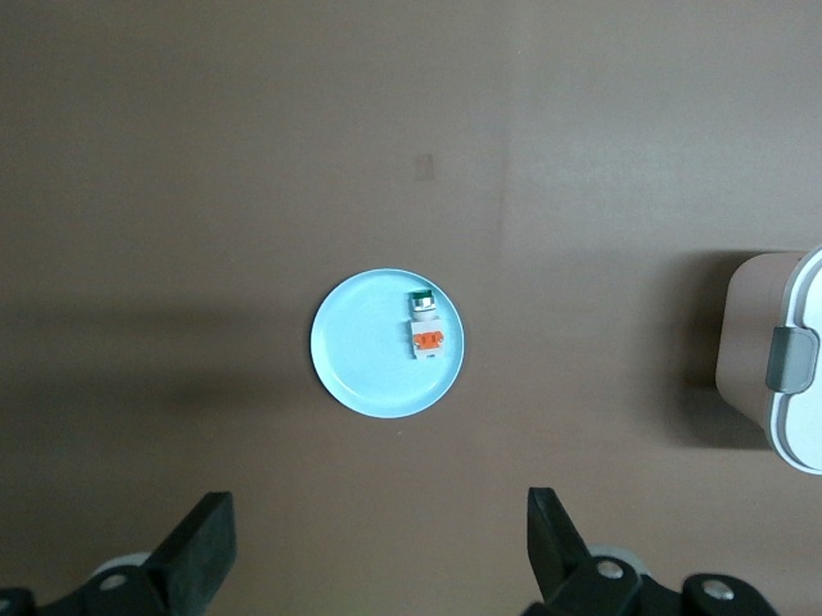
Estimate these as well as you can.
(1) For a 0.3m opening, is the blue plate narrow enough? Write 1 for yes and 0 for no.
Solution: 1
